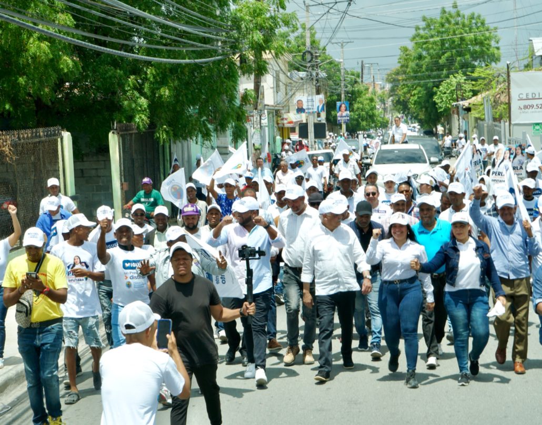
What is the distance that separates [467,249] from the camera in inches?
313

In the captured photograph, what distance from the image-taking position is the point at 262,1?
21594mm

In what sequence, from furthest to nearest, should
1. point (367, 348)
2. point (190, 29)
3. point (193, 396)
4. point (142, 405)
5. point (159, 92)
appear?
point (159, 92) > point (190, 29) > point (367, 348) > point (193, 396) > point (142, 405)

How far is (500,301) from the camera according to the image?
7867mm

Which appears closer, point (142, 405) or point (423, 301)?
point (142, 405)

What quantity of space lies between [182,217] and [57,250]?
139 cm

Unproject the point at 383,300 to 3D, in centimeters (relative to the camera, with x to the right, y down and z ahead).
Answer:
(114, 89, 821)

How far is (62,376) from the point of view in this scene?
29.3ft

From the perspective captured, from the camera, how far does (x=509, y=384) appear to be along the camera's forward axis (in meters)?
7.92

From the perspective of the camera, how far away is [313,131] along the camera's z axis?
41.6 metres

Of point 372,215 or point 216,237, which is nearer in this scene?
point 216,237

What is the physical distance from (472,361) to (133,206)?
4.30 metres

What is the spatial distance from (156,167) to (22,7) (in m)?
8.28

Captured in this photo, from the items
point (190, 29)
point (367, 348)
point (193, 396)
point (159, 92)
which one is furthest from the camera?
point (159, 92)

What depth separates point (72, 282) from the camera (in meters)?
8.10

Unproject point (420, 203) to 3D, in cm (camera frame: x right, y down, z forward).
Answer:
(159, -10, 864)

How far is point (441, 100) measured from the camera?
254 ft

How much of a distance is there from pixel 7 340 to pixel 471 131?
57988mm

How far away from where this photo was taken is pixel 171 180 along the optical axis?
1317 centimetres

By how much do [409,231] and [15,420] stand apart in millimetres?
4216

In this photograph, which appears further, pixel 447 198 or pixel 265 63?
pixel 265 63

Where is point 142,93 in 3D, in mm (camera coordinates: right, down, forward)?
(-3023, -2805, 19156)

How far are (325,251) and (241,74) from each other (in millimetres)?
15366
